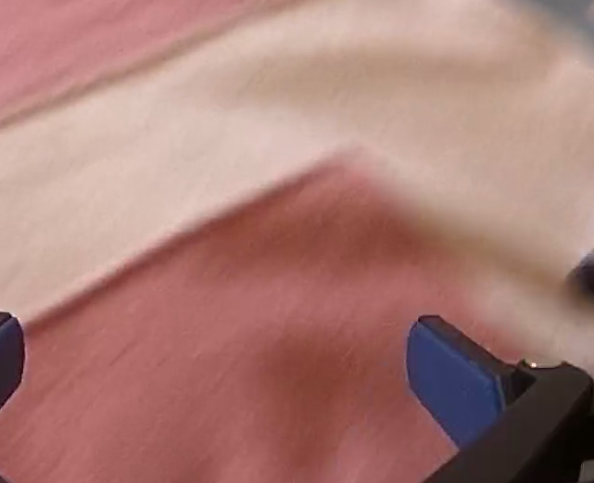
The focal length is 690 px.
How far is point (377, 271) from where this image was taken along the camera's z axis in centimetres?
23.5

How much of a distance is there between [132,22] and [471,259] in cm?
19.1

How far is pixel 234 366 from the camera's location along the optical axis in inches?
8.31

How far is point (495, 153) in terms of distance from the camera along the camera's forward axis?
269mm

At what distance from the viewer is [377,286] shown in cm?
23.1

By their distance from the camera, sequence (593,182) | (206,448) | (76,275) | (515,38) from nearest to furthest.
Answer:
(206,448)
(76,275)
(593,182)
(515,38)

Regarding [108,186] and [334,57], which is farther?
[334,57]

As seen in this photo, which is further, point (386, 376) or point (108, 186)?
point (108, 186)

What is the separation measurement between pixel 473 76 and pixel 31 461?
0.234 metres

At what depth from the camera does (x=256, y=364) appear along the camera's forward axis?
0.212 metres

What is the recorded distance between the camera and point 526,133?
0.908ft

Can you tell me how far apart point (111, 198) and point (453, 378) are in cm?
16.0

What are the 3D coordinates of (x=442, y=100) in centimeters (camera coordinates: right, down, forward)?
(6.3, -5.9, 28.5)

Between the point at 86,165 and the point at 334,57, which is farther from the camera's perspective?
the point at 334,57

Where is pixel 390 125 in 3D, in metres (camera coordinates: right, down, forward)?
(0.038, -0.046, 0.275)

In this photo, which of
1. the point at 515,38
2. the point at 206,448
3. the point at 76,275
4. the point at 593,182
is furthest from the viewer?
the point at 515,38

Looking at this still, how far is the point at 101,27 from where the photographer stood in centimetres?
30.8

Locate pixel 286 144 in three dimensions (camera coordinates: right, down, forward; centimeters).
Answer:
(-0.4, -3.8, 26.6)

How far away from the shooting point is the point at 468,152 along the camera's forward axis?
0.880 ft

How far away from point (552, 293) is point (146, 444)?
146 millimetres

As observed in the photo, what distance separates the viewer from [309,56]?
29.7cm

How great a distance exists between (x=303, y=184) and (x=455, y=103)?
0.081m

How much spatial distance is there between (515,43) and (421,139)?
0.270 feet
